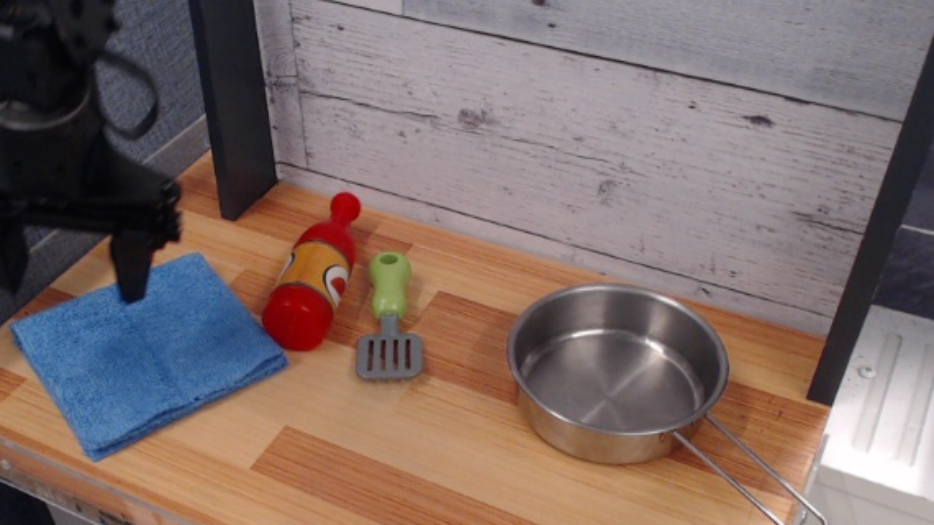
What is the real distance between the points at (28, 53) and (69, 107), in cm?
2.8
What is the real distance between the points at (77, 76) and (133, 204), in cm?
6.1
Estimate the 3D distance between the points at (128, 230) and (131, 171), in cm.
2.4
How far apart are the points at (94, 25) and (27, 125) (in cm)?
4.3
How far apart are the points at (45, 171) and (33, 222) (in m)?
0.04
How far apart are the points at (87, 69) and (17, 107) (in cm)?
2.9
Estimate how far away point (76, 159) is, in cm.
38.5
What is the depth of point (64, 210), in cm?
41.9
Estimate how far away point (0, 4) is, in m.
0.34
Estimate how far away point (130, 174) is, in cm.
41.1
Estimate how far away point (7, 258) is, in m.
0.44
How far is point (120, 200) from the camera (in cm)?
40.4
